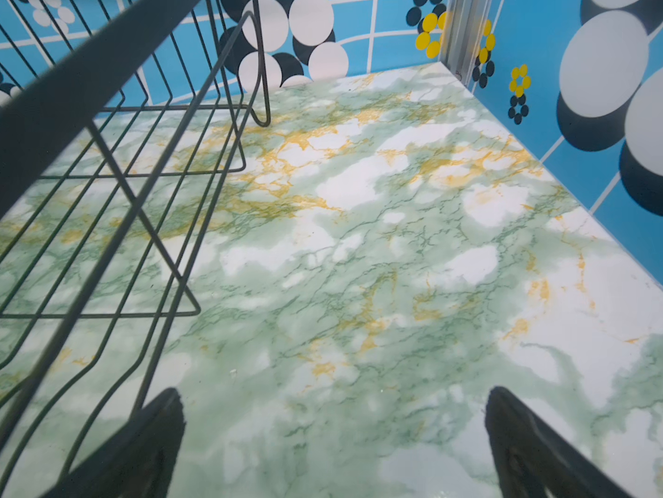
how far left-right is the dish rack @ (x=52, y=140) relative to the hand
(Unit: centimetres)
left by 6.4
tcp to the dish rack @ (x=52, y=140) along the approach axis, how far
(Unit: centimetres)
1.0
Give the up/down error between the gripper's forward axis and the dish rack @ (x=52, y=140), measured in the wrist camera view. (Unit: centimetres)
up by 7.2
